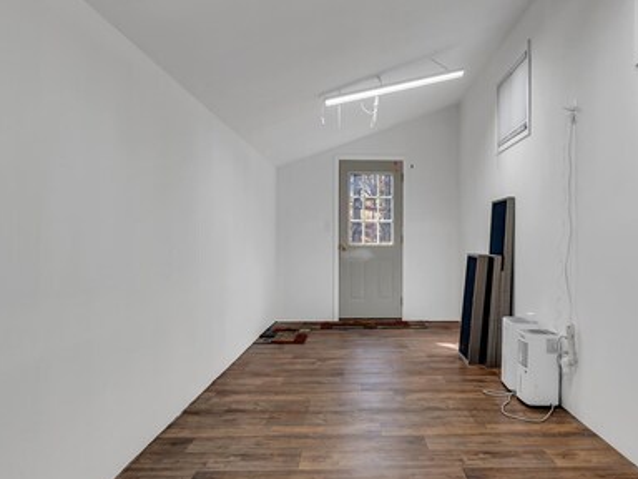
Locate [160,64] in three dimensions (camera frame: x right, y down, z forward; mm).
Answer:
(-873, -985, 2930)

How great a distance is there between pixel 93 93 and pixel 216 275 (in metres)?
2.12

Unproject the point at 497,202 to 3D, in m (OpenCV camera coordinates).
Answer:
(1.69, -0.35, 4.62)

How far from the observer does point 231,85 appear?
3506mm

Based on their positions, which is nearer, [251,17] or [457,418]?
[251,17]

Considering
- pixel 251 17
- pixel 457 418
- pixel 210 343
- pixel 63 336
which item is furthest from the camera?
pixel 210 343

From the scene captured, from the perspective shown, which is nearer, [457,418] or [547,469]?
[547,469]

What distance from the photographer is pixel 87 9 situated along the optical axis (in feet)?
7.15

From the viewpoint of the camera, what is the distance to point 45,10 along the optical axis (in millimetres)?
1902

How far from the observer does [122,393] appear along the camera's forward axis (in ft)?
8.43

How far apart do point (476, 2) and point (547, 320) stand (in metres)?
2.34

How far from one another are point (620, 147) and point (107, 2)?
249cm

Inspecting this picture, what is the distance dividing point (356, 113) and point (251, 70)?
2.36 meters

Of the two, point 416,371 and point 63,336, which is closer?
point 63,336

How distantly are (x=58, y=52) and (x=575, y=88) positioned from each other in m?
2.77

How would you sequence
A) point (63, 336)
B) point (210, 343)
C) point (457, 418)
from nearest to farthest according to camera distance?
point (63, 336)
point (457, 418)
point (210, 343)

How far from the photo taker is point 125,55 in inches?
100

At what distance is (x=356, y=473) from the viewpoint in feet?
8.15

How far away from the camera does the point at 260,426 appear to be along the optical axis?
3.16m

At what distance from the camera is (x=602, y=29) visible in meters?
2.65

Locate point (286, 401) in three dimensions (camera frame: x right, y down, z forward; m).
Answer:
(-0.21, 1.12, 3.62)

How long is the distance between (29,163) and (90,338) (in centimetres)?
79

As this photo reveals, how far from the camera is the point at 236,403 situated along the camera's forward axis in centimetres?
361
